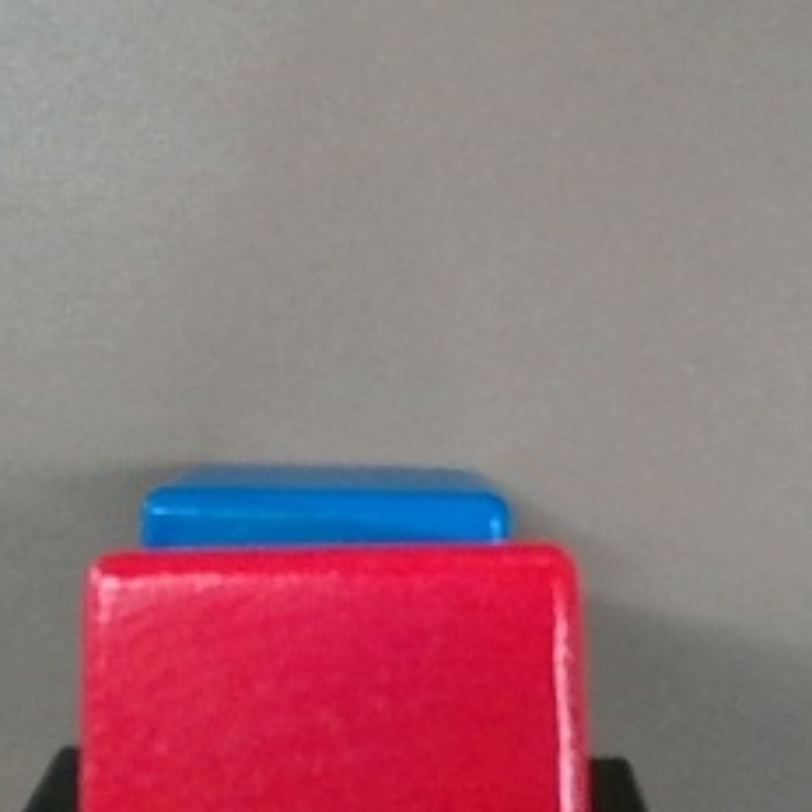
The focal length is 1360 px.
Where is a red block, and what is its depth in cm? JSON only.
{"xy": [334, 736], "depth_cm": 14.2}
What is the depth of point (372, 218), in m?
0.228
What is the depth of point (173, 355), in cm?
22.5
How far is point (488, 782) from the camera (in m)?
0.141
